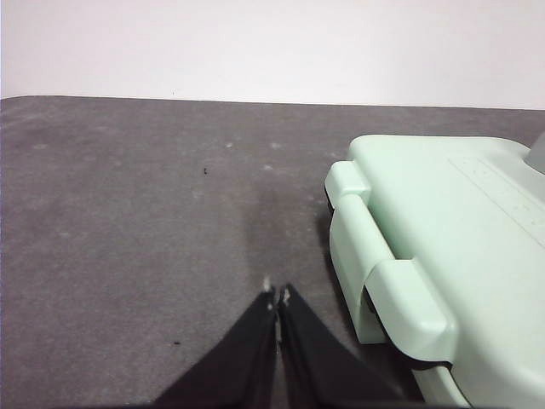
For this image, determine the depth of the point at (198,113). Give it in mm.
626
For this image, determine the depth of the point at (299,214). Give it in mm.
390
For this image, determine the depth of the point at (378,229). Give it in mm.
252
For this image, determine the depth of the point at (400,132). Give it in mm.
607
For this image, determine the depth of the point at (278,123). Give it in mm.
608
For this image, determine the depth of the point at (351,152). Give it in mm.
330
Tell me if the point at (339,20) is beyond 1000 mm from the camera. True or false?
false
